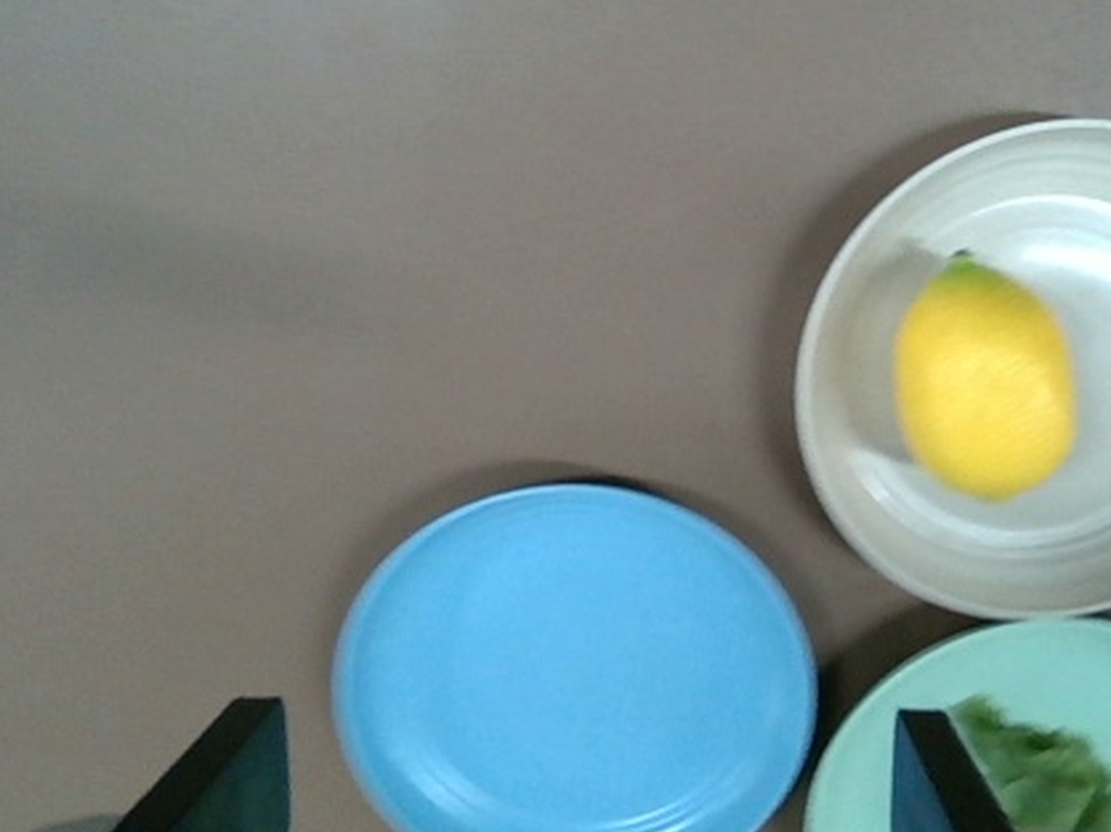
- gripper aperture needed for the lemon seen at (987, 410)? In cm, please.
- 5.9cm
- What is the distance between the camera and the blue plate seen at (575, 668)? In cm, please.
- 44.4cm
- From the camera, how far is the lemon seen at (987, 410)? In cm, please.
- 35.2cm
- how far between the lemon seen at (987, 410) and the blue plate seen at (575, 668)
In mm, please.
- 209mm
